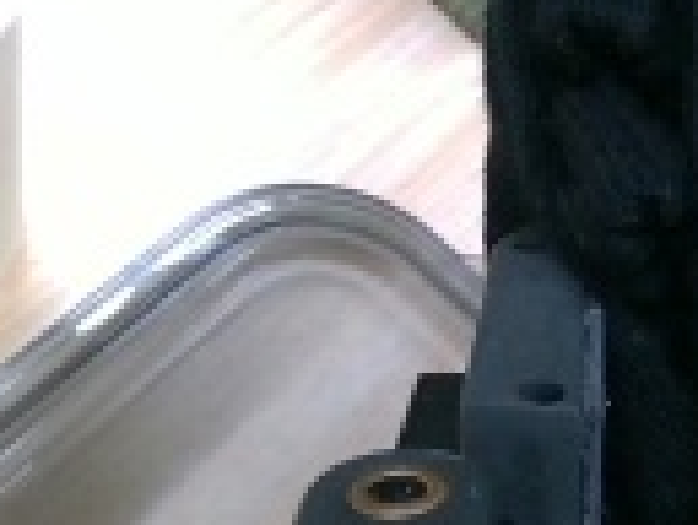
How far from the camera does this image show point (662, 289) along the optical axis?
85mm

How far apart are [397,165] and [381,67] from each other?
22 mm

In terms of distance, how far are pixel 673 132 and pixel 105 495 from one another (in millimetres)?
131

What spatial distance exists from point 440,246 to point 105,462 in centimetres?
6.8

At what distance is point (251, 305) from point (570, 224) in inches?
5.04

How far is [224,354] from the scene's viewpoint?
8.11 inches

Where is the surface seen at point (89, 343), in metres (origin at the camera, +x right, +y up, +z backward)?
(-0.040, -0.013, -0.202)

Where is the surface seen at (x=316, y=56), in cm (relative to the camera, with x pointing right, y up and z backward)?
(-0.5, 3.9, -23.5)

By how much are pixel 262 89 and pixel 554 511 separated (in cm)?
16.6

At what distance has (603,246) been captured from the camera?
0.085m

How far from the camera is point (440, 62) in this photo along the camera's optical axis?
0.783 ft

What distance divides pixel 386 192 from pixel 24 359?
0.224 ft

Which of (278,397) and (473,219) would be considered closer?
(278,397)

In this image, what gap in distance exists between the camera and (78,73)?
22.5 cm

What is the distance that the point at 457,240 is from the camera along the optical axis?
8.76 inches

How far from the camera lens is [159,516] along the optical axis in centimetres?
19.3

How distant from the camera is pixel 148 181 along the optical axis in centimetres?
21.8

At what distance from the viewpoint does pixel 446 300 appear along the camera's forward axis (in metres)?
0.215

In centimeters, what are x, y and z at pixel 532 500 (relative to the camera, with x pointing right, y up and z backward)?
(1.2, -1.5, -7.3)
